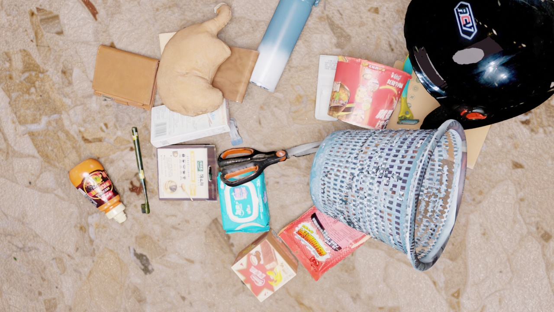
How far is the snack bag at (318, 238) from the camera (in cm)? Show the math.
Edges: (315, 279), (368, 235)
Real span ≈ 13.8 cm
Span in the image = √((368 − 315)² + (279 − 235)²) = 69 px
Focal length ≈ 400 px
Distance from the camera = focal length × real span ÷ span in the image = 400 × 13.8 ÷ 69 = 80.0 cm
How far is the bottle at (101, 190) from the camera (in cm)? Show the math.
Edges: (79, 163), (120, 223)
Real span ≈ 15.1 cm
Span in the image = √((120 − 79)² + (223 − 163)²) = 73 px
Distance from the camera = focal length × real span ÷ span in the image = 400 × 15.1 ÷ 73 = 82.7 cm
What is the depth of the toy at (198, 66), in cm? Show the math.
Edges: (221, 2), (204, 113)
Real span ≈ 21.0 cm
Span in the image = √((221 − 204)² + (113 − 2)²) = 112 px
Distance from the camera = focal length × real span ÷ span in the image = 400 × 21.0 ÷ 112 = 75.0 cm
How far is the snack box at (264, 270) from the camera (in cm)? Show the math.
Edges: (243, 282), (287, 246)
Real span ≈ 11.6 cm
Span in the image = √((287 − 243)² + (282 − 246)²) = 57 px
Distance from the camera = focal length × real span ÷ span in the image = 400 × 11.6 ÷ 57 = 81.4 cm
